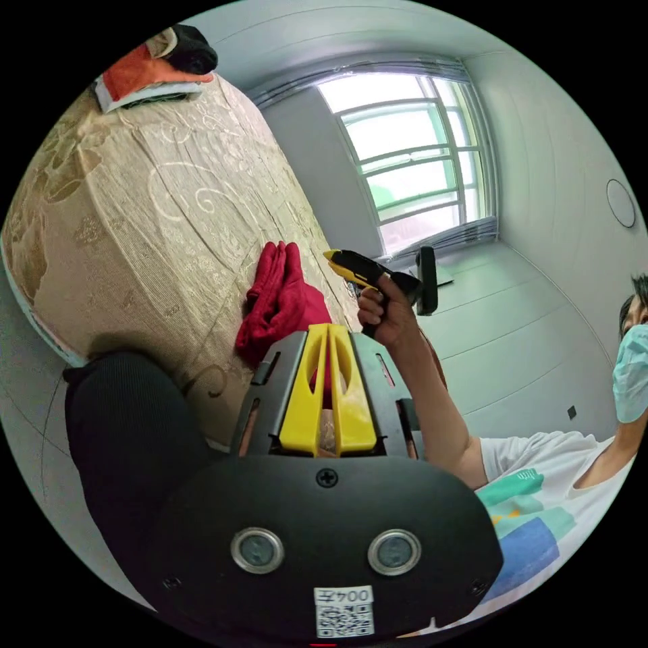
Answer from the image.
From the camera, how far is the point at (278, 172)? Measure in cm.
Approximately 84.6cm.
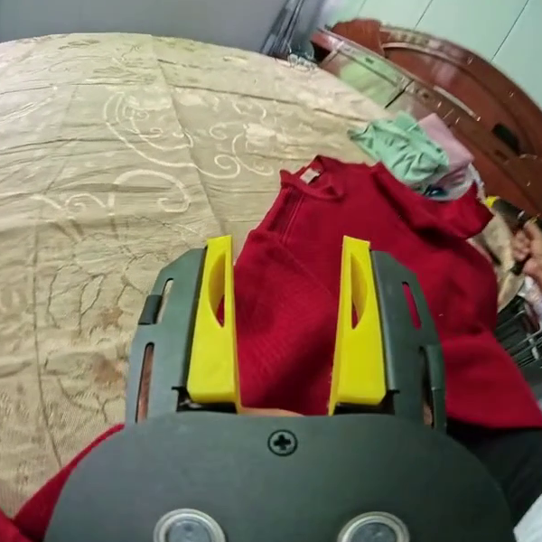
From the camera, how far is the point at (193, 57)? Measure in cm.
Approximately 83.4cm.
